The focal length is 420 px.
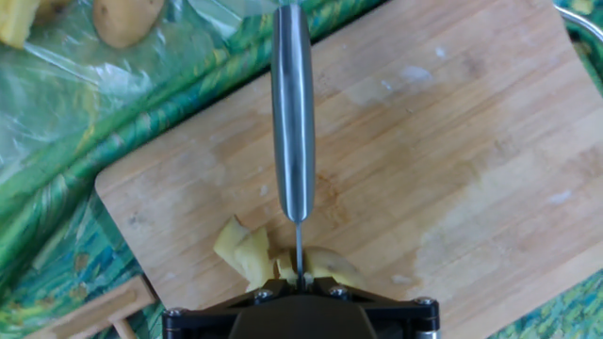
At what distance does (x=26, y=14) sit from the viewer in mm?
279

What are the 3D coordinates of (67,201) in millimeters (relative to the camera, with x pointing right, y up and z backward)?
(-163, -18, -293)

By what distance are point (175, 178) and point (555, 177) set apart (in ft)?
0.846

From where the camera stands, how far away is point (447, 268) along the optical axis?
289 millimetres

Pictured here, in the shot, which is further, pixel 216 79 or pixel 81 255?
pixel 81 255

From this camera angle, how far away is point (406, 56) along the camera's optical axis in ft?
0.951

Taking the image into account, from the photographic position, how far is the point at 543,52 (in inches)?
11.41

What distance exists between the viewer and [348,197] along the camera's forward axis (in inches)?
11.41

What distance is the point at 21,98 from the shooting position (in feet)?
0.993

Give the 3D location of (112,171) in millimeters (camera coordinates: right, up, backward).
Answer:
(-131, 2, -290)

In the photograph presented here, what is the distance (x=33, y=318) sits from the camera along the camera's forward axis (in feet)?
0.994

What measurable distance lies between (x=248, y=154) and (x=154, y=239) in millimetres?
85

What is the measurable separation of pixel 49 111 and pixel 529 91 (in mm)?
335

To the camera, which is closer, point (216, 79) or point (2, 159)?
point (216, 79)

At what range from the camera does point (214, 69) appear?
0.282 m

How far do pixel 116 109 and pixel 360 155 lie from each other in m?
0.176
